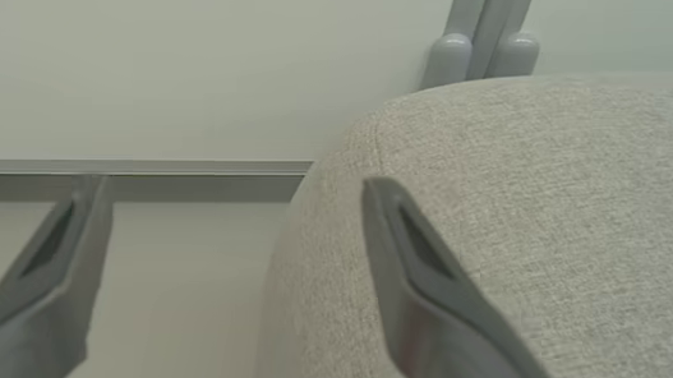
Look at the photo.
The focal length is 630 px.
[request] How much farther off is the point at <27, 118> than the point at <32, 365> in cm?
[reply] 51.8 cm
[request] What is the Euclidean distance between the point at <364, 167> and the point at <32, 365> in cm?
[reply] 25.3 cm
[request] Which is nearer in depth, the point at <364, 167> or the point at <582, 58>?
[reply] the point at <364, 167>
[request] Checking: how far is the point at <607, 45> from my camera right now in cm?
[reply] 67.5 cm
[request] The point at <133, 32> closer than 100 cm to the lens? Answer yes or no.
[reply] yes
